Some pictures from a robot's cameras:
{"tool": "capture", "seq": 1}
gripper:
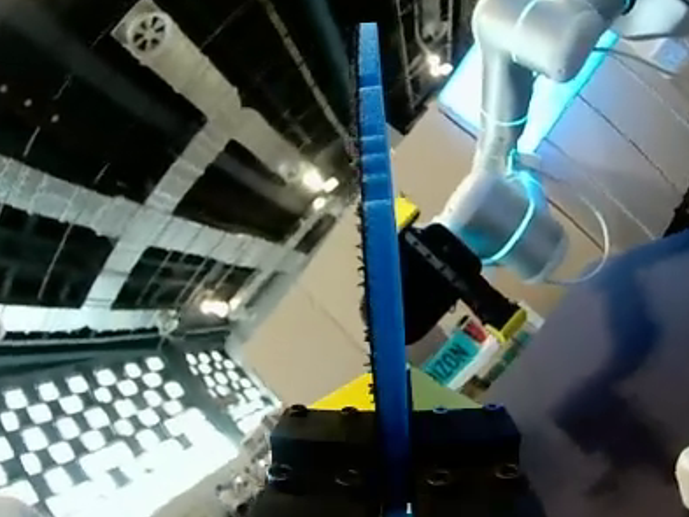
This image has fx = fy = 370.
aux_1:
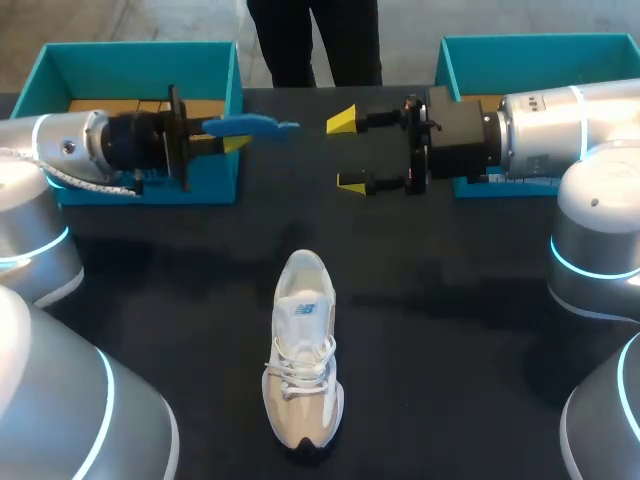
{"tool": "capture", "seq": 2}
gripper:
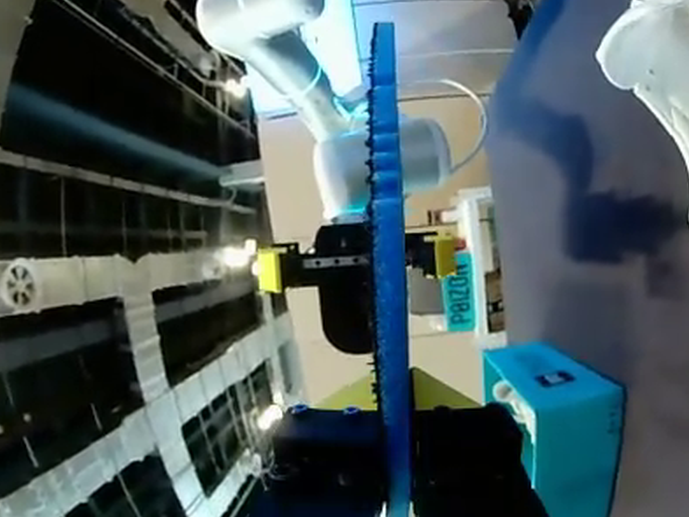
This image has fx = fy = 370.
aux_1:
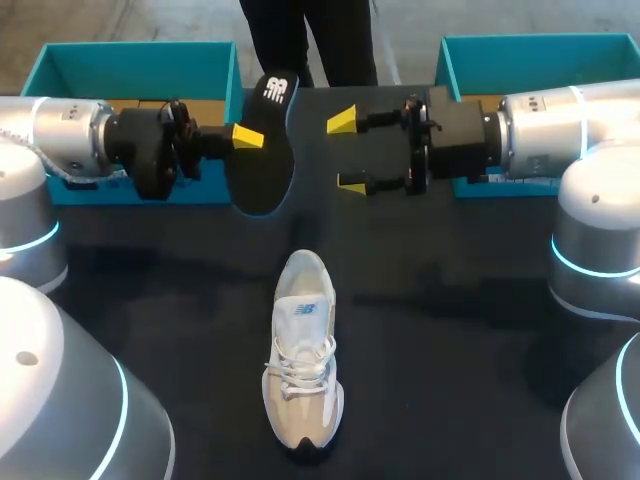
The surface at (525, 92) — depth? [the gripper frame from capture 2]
0.64 m
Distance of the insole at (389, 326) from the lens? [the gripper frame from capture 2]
0.08 m
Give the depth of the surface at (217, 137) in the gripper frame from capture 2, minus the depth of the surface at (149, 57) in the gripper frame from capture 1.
2.75 m
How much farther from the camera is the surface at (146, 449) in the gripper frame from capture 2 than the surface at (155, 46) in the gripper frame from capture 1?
0.85 m
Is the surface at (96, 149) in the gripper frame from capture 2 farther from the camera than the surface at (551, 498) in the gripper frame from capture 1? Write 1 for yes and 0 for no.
1
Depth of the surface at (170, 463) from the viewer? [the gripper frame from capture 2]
4.05 m
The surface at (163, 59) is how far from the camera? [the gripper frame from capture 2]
4.31 m
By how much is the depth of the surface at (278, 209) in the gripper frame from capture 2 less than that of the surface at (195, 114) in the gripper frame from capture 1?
1.69 m
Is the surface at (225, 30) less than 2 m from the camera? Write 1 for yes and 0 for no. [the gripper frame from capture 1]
0
